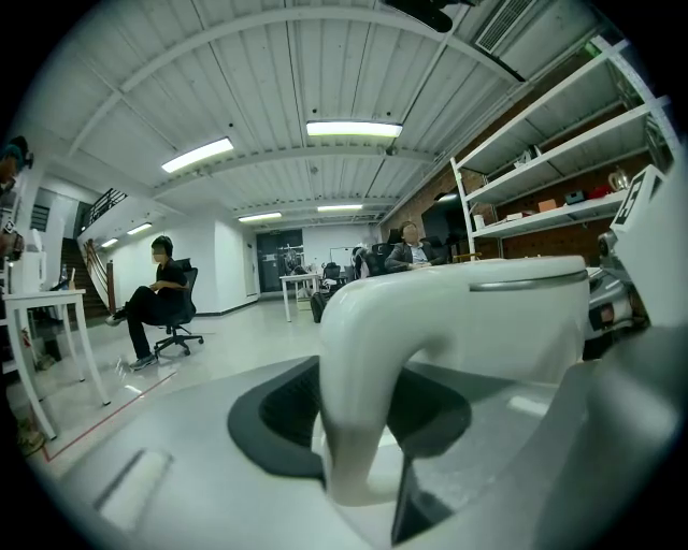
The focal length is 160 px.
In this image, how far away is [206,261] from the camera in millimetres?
3119

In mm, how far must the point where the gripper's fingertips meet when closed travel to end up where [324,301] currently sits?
2416

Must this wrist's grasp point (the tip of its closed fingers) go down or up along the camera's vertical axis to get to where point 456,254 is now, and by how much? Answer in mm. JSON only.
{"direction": "up", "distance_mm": 399}

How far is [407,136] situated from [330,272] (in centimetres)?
374.7

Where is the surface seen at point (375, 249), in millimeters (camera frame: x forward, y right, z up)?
(2345, 431, 410)

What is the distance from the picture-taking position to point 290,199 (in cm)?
394.5

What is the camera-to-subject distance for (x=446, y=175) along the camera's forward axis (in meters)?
2.37

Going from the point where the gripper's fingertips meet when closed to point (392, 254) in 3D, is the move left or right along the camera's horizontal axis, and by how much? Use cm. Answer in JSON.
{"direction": "right", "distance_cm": 44.4}

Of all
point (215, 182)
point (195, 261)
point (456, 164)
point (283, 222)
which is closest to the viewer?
point (456, 164)

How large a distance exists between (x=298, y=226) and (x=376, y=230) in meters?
2.44

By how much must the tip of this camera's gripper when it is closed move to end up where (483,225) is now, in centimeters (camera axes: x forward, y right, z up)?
(124.5, 141.3, 60.1)

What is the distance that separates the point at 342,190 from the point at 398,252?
3.12 meters

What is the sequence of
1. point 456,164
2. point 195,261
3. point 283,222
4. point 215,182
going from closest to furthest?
point 456,164, point 215,182, point 195,261, point 283,222

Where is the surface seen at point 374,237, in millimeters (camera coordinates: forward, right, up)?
(5014, 893, 1256)

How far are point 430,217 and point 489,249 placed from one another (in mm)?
1083

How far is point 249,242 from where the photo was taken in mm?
4638

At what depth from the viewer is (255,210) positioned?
397.4cm

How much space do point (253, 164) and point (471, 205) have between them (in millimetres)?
3209

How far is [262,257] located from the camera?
470.8 centimetres

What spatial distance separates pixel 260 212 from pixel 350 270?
10.370ft

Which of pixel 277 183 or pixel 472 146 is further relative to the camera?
pixel 277 183

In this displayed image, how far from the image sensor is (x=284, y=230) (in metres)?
4.83

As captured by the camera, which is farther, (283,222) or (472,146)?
(283,222)

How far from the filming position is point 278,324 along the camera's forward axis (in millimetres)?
2393

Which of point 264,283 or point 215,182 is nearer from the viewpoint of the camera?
point 215,182

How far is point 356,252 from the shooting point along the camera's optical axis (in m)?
2.91

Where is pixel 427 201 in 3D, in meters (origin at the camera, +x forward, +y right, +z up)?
(3.058, 1.714, 1.620)
